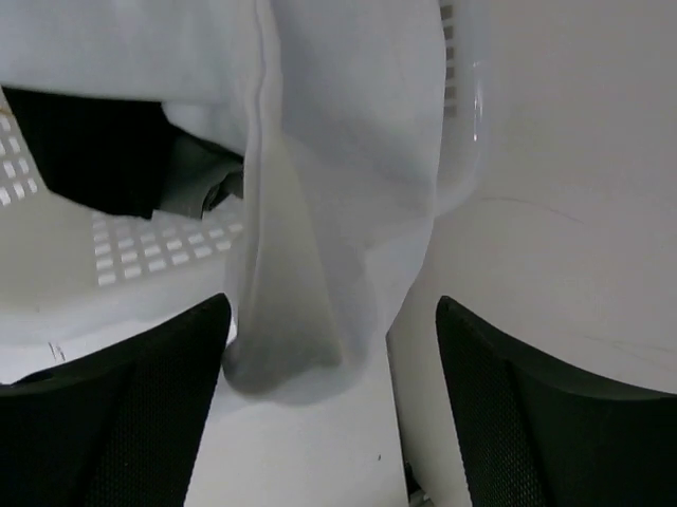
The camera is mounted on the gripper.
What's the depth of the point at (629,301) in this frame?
approx. 197 mm
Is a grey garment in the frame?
yes
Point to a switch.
I can't answer that: there isn't a switch in the photo.
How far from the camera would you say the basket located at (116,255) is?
approx. 188 mm
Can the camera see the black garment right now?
yes
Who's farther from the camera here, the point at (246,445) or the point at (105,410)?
the point at (246,445)
